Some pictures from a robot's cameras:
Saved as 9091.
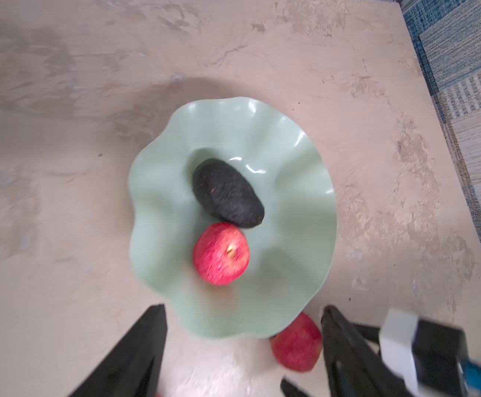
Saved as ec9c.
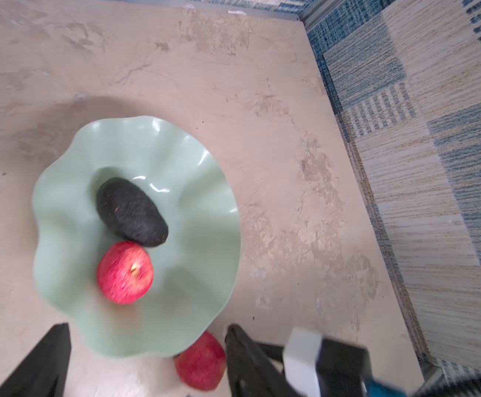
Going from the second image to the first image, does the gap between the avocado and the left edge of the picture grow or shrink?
Grow.
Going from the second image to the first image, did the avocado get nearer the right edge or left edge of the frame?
Right edge.
